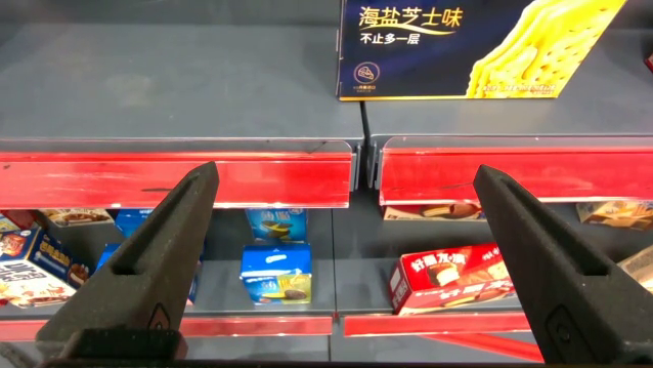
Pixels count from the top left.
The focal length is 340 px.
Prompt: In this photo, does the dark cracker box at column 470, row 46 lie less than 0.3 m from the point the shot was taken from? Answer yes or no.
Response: yes

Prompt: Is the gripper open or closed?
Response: Open

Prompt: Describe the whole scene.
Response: A camera looks at grey store shelves with coloured strips along their front edges, holding a scattering of packaged snack boxes. A large dark box with a yellow cracker picture stands on the upper shelf, and smaller boxes, including blue and red ones, sit on the shelf below. Two black gripper fingers reach in from the left and right.

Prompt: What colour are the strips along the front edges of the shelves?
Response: Red

